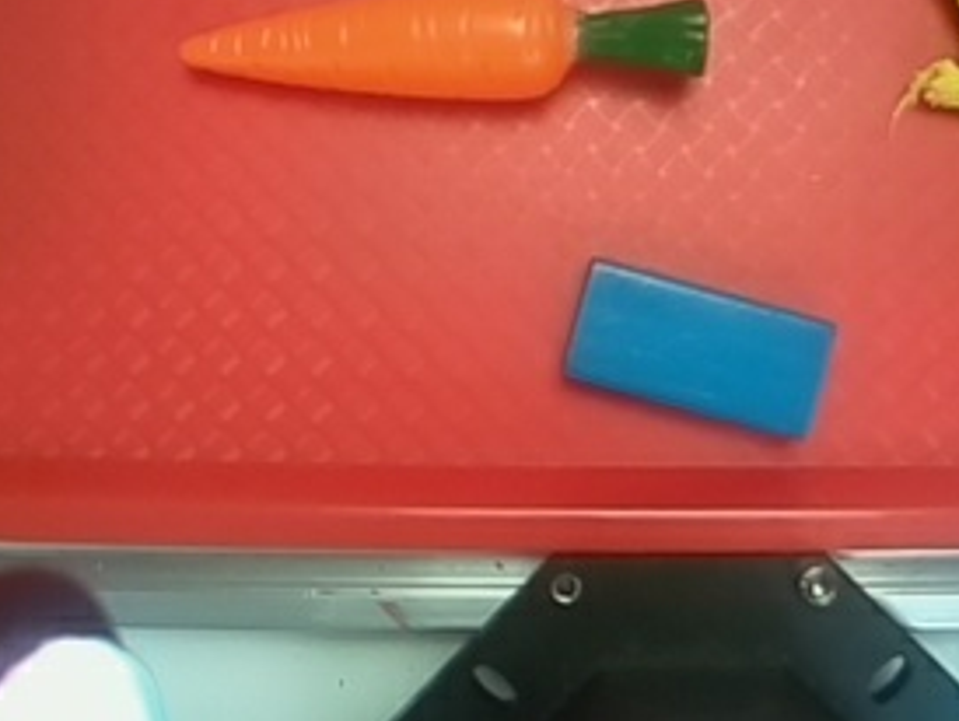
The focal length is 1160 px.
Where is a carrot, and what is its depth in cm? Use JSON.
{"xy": [400, 40], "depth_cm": 27.1}
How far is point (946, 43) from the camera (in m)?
0.295
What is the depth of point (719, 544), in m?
0.271
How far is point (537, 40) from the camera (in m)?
0.268
